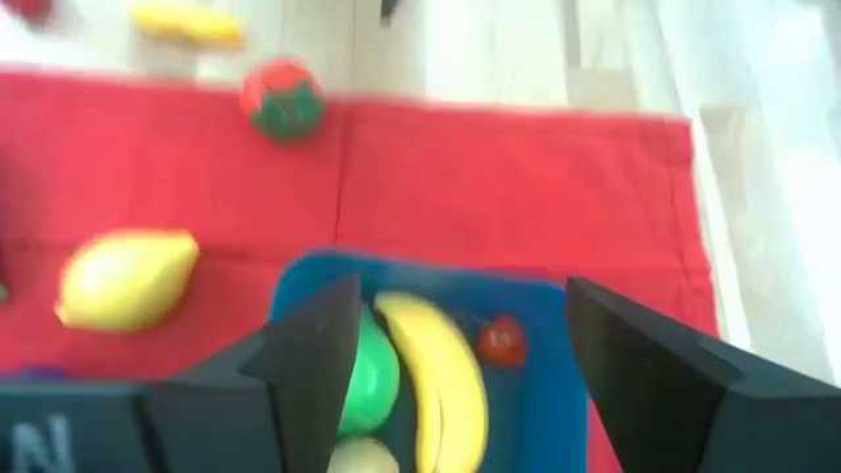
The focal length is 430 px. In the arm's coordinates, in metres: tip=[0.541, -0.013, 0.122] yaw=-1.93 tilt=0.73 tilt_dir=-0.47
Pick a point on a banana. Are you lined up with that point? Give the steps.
Banana: pixel (434, 375)
Where the gripper would land if lowered straight down: (424, 345)
Offset right in the picture ≈ 0.005 m
Offset up in the picture ≈ -0.013 m
Picture right, in the arm's axes = (cos(yaw), sin(yaw)) = (cos(-1.93), sin(-1.93)) = (-0.352, -0.936)
Picture up, in the arm's axes = (-sin(yaw), cos(yaw)) = (0.936, -0.352)
Move = offset right × picture right + offset up × picture up = 0.005 × (-0.352, -0.936) + (-0.013) × (0.936, -0.352) = (-0.014, 0.000) m
Goal = tip + move = (0.541, -0.013) + (-0.014, 0.000) = (0.527, -0.013) m
Distance to move = √((-0.014)² + 0.000²) = 0.014 m
Lined up (within 0.02 m)? 0.014 < 0.02, so yes
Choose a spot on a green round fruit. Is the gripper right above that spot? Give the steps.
Green round fruit: pixel (371, 379)
Where the gripper would land if lowered straight down: (424, 345)
Offset right in the picture ≈ -0.023 m
Offset up in the picture ≈ -0.015 m
Picture right, in the arm's axes = (cos(yaw), sin(yaw)) = (cos(-1.93), sin(-1.93)) = (-0.352, -0.936)
Picture up, in the arm's axes = (-sin(yaw), cos(yaw)) = (0.936, -0.352)
Move = offset right × picture right + offset up × picture up = -0.023 × (-0.352, -0.936) + (-0.015) × (0.936, -0.352) = (-0.006, 0.027) m
Goal = tip + move = (0.541, -0.013) + (-0.006, 0.027) = (0.535, 0.014) m
Distance to move = √((-0.006)² + 0.027²) = 0.028 m
Lined up (within 0.02 m)? 0.028 ≥ 0.02, so no
